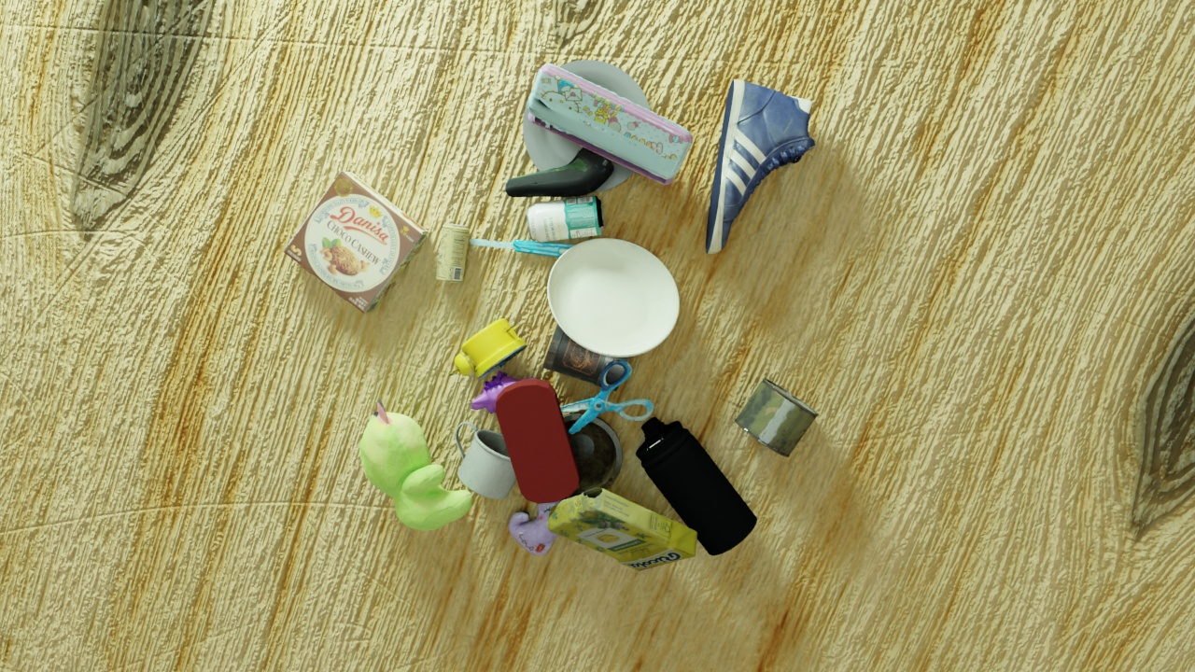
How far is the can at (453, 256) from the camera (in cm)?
120.1
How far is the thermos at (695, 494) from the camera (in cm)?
120.5
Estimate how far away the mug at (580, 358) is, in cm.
119.2
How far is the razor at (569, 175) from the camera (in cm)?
116.6
